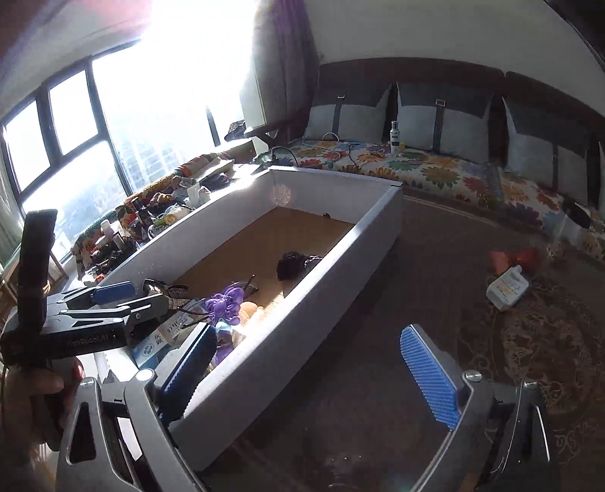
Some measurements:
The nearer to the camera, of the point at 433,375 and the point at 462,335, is the point at 433,375.
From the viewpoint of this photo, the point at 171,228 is 376 mm away.
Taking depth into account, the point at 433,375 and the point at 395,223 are 333 mm apart.
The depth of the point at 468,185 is 692 mm.
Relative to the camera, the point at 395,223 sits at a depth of 373 mm.
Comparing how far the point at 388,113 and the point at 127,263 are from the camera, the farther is the point at 388,113.
